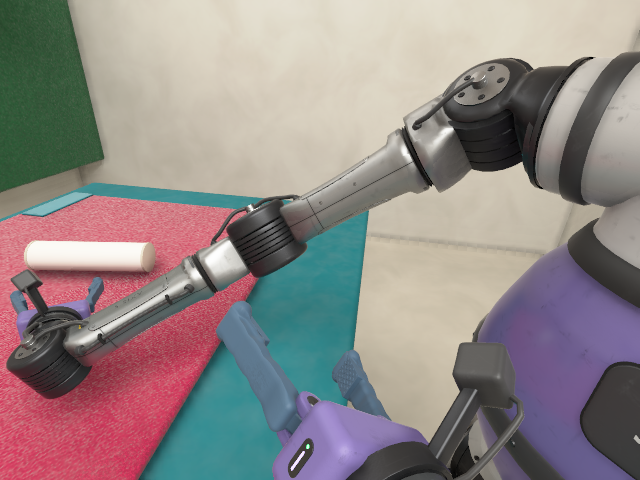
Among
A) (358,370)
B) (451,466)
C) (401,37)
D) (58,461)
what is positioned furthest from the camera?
(401,37)

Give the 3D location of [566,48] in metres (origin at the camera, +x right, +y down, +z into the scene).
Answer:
(1.458, -1.133, 2.070)

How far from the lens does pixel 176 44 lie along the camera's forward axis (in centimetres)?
241.7

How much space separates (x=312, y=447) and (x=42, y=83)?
301.9 centimetres

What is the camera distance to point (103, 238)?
3.284ft

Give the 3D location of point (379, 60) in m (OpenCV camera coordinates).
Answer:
(0.384, -1.158, 2.256)

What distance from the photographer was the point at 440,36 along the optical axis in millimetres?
2146

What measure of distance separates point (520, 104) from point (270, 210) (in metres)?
0.310

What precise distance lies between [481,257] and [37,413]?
8.509 feet

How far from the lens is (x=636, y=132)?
25.8cm

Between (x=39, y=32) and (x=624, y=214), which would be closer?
(x=624, y=214)

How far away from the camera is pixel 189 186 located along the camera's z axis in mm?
2877

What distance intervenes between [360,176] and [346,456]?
33.2cm

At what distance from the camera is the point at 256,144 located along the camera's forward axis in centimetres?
263.1

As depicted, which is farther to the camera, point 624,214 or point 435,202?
point 435,202

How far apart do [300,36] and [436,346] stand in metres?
2.047

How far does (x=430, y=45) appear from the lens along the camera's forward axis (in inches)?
85.63

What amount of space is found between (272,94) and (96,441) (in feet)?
7.772

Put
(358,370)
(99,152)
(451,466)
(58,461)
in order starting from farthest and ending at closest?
(99,152) > (451,466) > (58,461) > (358,370)

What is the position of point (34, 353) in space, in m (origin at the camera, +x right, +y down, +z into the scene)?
(-0.342, 0.136, 0.419)

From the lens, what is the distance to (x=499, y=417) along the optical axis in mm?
360

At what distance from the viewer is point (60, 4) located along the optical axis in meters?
2.360

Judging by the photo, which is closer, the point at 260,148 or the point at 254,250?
the point at 254,250
